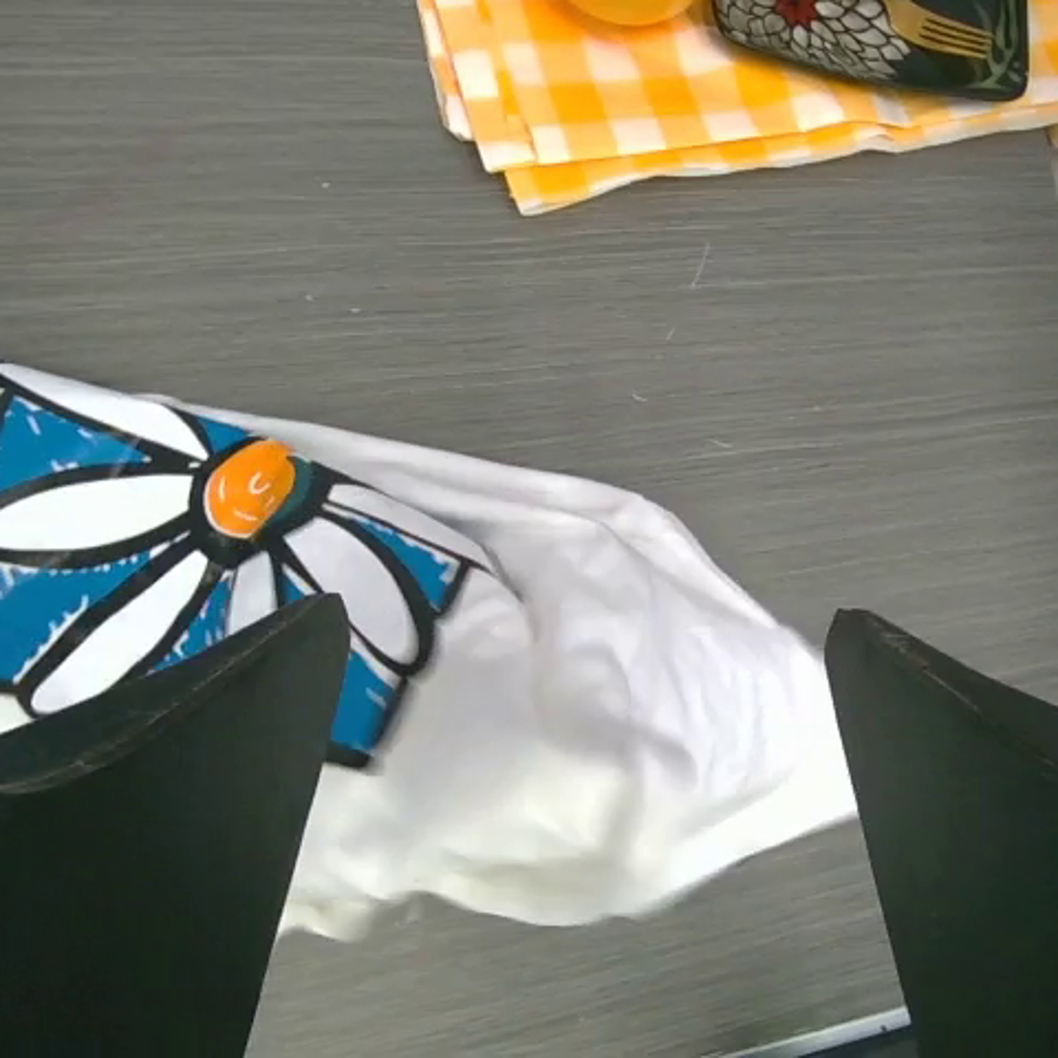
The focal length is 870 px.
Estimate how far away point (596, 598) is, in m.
0.375
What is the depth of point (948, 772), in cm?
10.1
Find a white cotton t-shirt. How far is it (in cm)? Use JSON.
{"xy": [578, 726], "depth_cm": 34.2}
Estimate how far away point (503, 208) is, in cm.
43.3
